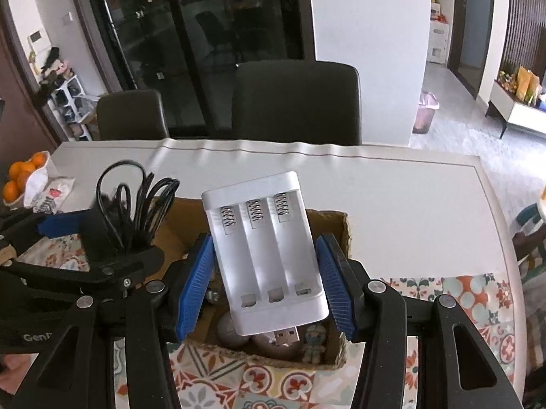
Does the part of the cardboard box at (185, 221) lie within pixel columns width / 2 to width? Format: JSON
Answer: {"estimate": "no"}
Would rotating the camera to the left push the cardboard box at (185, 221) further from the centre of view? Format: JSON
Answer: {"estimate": "no"}
